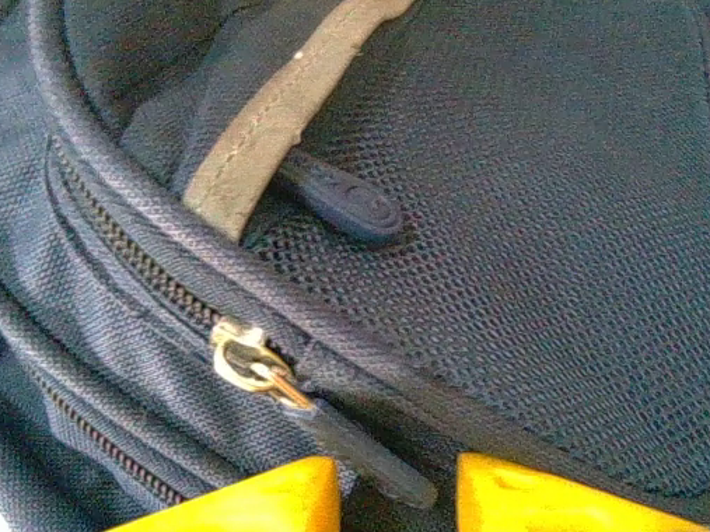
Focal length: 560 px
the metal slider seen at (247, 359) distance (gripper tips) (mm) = 33
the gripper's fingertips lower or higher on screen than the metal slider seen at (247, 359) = lower
